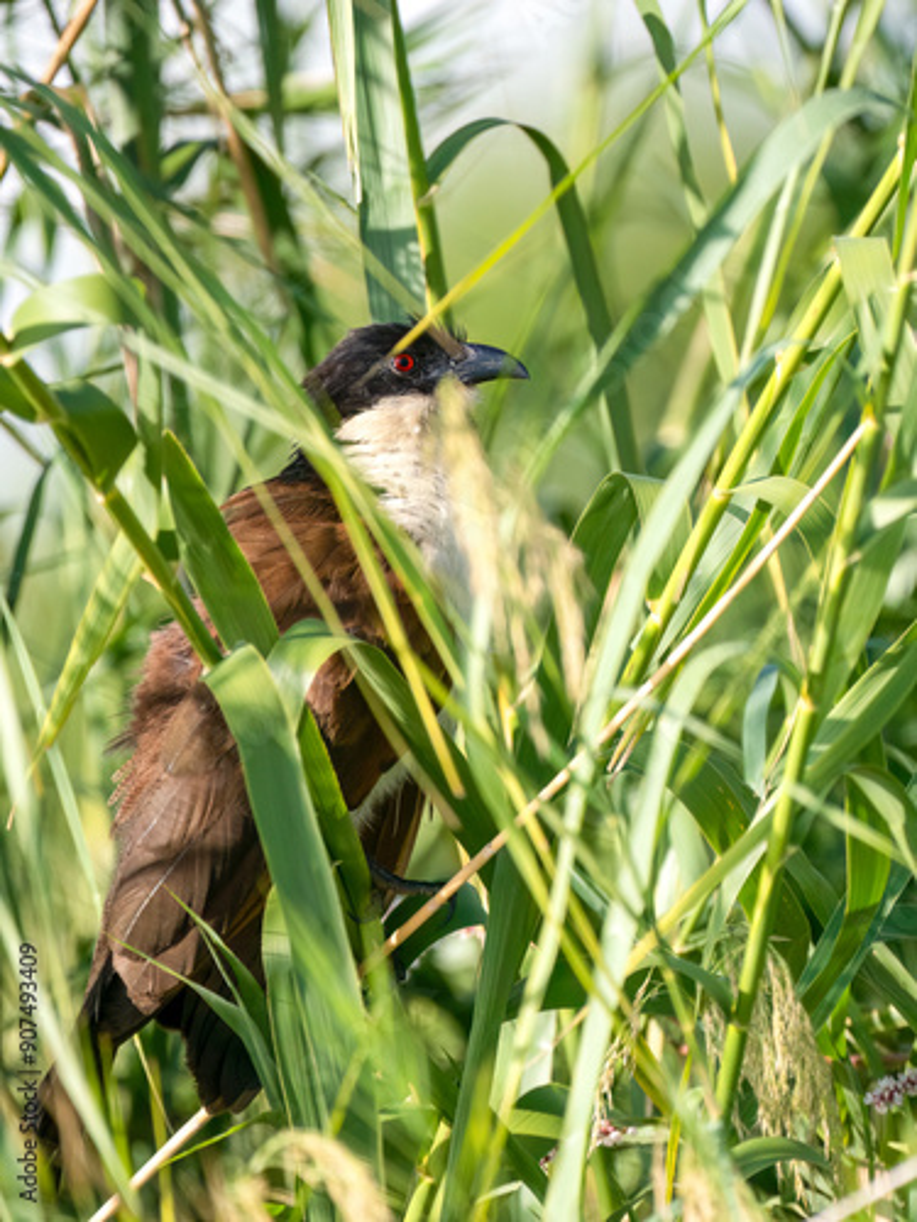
For the log: distance between the thin plant stalk @ (619, 714) and the bird @ (201, 749)?
roughly 181 mm
Tell me the width of the bird in the real world.
108 mm, roughly.
Out of the thin plant stalk @ (619, 714) and the bird, which one is the farther away?
I think the bird.
